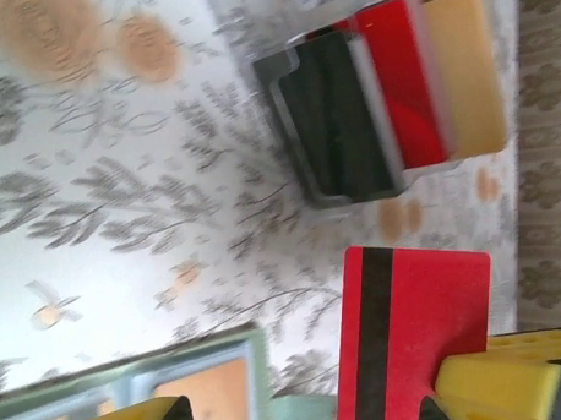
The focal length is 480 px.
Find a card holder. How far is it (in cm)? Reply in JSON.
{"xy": [321, 86], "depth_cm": 23.5}
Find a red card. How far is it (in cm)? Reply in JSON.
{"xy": [413, 304], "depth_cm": 17.2}
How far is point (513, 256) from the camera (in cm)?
62.7
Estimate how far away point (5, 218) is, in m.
0.160
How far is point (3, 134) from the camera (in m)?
0.159
